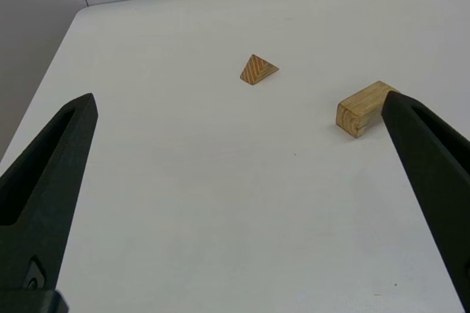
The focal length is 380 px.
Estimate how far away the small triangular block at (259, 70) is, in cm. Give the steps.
Physical size: about 3.6 cm
Edge pixels: (251, 85), (265, 60)
Apparent size = sqrt((265 - 251)^2 + (85 - 60)^2) = 29 px
Distance from the camera = focal length * physical size / apparent size = 380 * 3.6 / 29 = 47.2 cm
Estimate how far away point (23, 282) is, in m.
0.07
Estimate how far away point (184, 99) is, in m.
0.46
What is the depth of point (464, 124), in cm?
38.2
